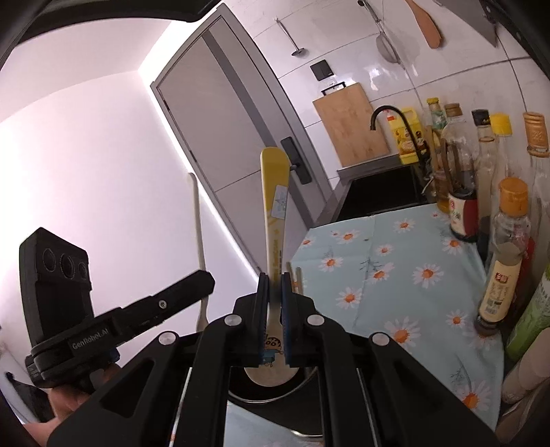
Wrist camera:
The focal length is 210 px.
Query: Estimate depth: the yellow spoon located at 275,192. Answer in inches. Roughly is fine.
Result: 4 inches
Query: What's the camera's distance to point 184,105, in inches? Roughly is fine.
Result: 49 inches
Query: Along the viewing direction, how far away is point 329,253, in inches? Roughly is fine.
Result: 21 inches
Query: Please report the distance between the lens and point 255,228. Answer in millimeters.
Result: 1591 millimeters
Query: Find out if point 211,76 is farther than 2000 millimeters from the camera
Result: no
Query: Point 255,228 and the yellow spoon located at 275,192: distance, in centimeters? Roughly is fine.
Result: 148 centimeters
